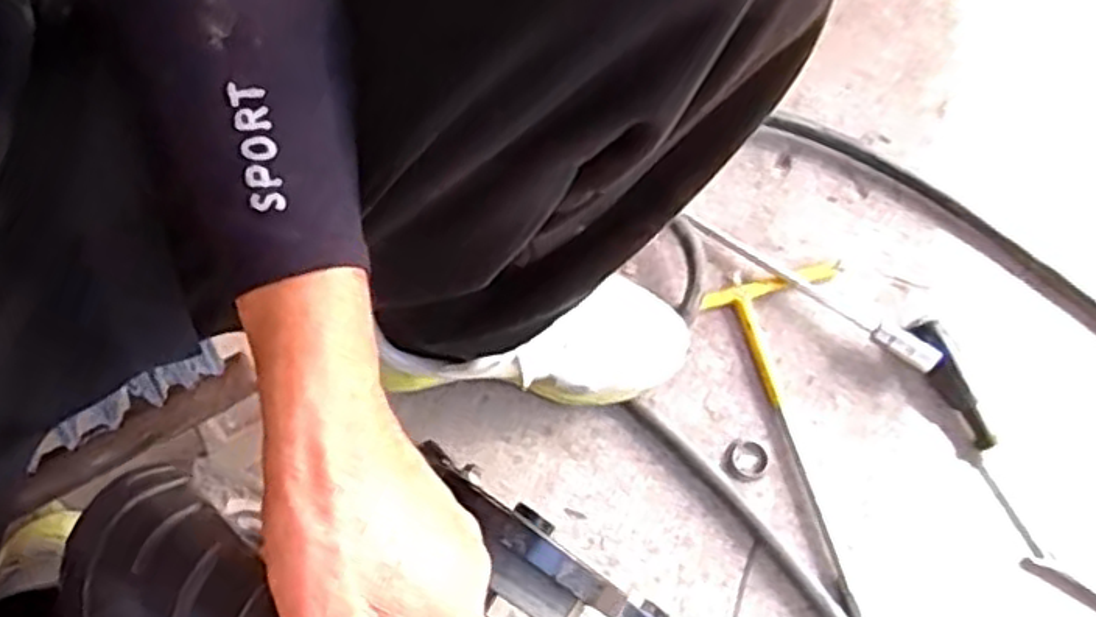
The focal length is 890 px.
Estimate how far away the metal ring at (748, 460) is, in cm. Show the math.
Opposite edges: (721, 460), (769, 460)
Physical span across the line of sight ≈ 3.8 cm
Apparent span = 769 - 721 = 48 px
Depth = focal length * physical span / apparent span = 890 * 3.8 / 48 = 70.5 cm
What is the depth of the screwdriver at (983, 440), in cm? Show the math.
Opposite edges: (916, 319), (1039, 558)
Physical span across the line of sight ≈ 21.4 cm
Apparent span = sqrt((1039 - 916)^2 + (558 - 319)^2) = 269 px
Depth = focal length * physical span / apparent span = 890 * 21.4 / 269 = 70.8 cm
